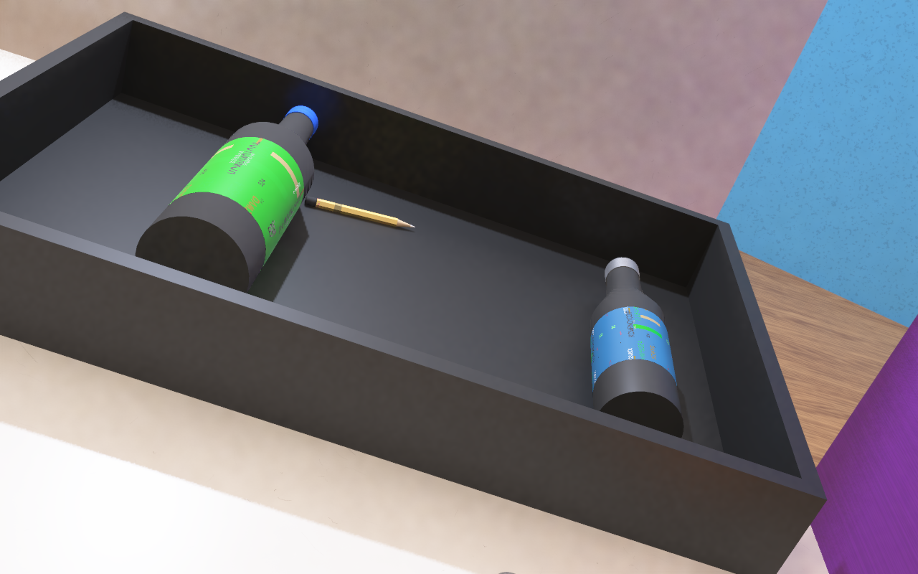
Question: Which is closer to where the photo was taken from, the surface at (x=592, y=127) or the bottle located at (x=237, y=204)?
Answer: bottle located at (x=237, y=204)

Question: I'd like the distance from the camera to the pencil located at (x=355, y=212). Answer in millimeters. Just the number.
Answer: 850

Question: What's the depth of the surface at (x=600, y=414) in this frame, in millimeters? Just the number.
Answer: 581

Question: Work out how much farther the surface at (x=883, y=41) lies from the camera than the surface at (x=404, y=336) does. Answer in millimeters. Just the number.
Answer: 1799

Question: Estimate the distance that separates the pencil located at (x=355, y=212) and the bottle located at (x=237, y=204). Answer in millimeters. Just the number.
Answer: 208

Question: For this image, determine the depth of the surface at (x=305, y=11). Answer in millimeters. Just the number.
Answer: 1008

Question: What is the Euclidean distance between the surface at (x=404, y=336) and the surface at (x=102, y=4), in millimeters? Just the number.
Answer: 556

